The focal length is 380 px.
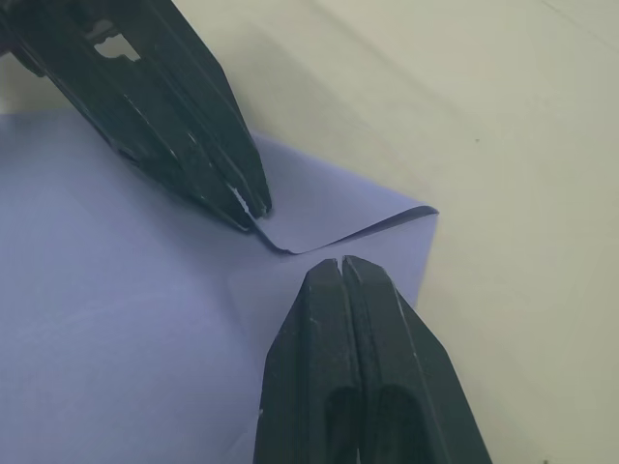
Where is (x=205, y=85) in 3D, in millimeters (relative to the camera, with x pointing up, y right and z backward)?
(38, -28, -100)

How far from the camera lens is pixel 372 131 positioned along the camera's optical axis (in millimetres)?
142

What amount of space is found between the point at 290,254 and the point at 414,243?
3.8 centimetres

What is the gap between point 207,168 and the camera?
98mm

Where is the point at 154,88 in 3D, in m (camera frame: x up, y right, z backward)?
(0.036, -0.040, -0.096)

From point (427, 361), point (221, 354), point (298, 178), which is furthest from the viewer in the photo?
point (298, 178)

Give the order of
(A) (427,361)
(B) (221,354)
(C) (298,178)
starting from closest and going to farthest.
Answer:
(A) (427,361) → (B) (221,354) → (C) (298,178)

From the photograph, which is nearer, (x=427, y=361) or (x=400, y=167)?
(x=427, y=361)

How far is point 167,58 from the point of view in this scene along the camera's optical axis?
3.89 inches

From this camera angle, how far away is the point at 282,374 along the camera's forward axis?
0.198 ft

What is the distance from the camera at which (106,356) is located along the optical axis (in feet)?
0.290

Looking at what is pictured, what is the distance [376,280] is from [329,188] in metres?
0.053

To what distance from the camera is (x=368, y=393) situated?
5.8 cm

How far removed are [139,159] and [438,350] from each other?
0.265 ft

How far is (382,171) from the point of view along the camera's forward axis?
131 mm

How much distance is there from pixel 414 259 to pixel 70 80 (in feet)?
0.338

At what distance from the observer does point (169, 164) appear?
95 millimetres

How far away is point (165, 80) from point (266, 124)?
45mm

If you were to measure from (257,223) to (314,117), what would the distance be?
0.172ft

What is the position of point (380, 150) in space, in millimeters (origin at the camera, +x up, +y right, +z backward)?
(29, 26, -137)

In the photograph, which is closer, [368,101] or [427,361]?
[427,361]

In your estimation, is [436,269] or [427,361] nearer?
[427,361]

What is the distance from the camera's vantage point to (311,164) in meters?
0.126
